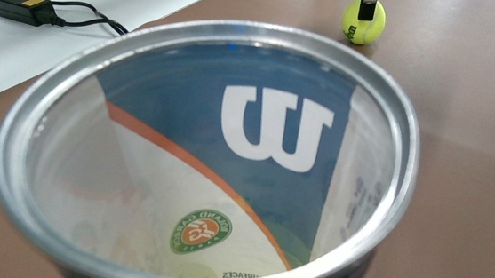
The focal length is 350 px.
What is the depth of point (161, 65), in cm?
10.8
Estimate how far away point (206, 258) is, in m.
0.159
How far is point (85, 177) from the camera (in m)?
0.098
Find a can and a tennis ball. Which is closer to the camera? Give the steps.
Can: at (210, 174), depth ≈ 13.8 cm
Tennis ball: at (360, 32), depth ≈ 53.1 cm
Comparison: 13.8 < 53.1
Closer: can
